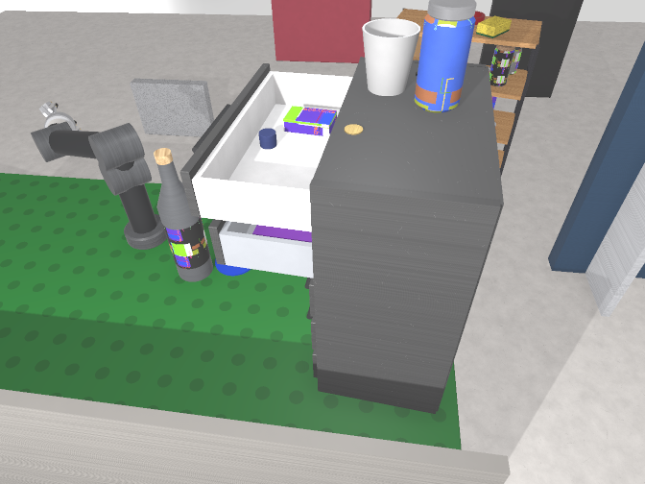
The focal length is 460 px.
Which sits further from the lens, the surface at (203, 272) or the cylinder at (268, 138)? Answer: The surface at (203, 272)
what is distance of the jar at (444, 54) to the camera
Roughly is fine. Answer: Around 566 millimeters
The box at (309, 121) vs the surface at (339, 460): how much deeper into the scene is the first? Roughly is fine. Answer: Around 171 millimeters
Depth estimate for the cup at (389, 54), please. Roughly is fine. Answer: Around 615 millimeters
